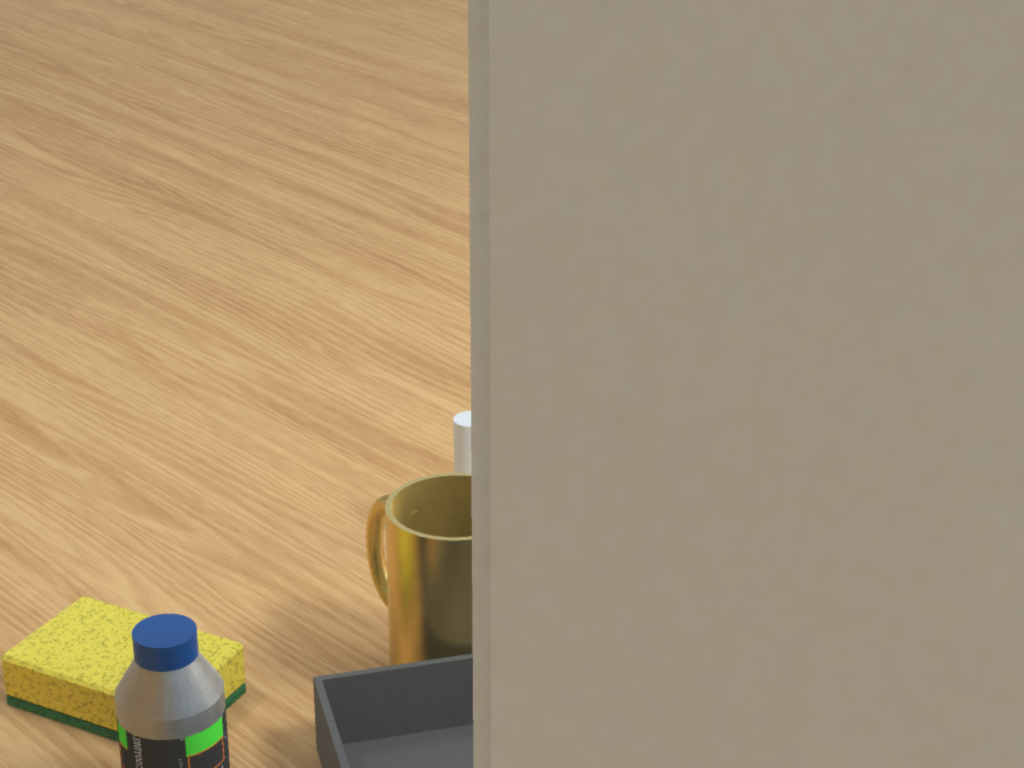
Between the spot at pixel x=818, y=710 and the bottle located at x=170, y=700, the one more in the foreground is the spot at pixel x=818, y=710.
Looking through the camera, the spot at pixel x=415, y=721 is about 100 cm away.
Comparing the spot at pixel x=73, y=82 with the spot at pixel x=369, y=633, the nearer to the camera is the spot at pixel x=369, y=633.
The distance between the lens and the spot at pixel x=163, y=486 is 125 cm.
